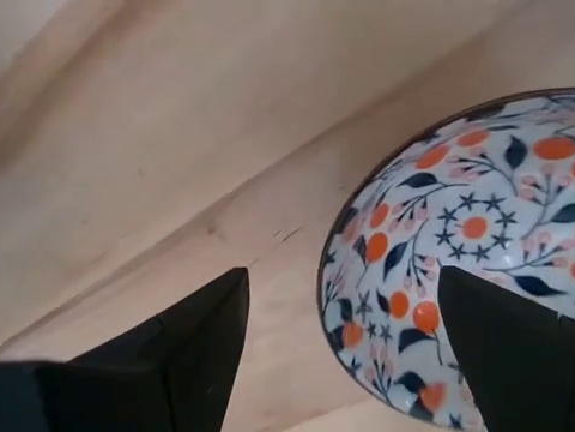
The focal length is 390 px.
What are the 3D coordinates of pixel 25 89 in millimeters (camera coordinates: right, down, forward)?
(-108, -52, 167)

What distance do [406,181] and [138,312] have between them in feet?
0.51

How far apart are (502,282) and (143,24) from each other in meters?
0.17

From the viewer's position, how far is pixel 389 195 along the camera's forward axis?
0.14 metres

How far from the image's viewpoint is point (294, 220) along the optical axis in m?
0.17

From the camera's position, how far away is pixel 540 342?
0.210 feet

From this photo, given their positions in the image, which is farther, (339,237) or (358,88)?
(358,88)

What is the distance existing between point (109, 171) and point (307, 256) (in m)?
0.10

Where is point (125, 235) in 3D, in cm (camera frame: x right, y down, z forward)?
(-7.7, 1.0, 19.1)

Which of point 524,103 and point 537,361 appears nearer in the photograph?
point 537,361

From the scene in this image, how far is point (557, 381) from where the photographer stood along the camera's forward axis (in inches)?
2.36

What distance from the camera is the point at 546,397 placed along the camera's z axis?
63 millimetres

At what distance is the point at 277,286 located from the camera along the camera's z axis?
190 millimetres

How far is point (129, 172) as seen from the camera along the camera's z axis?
0.18 metres

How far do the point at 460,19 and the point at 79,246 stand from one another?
0.639 ft

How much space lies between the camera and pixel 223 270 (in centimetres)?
19.1

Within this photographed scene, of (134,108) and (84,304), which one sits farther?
(84,304)
